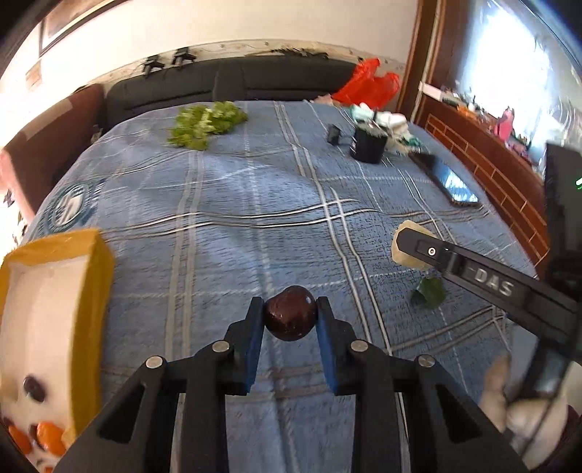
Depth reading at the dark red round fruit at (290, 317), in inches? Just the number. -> 4.0
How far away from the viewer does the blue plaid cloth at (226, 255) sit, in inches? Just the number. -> 7.5
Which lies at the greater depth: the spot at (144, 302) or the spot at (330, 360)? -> spot at (144, 302)
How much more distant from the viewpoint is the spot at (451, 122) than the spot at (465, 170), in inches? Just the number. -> 16.2
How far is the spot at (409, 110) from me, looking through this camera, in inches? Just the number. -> 46.6
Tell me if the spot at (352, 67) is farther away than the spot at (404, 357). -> yes
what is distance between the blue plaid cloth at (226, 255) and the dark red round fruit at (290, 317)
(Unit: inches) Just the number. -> 4.3
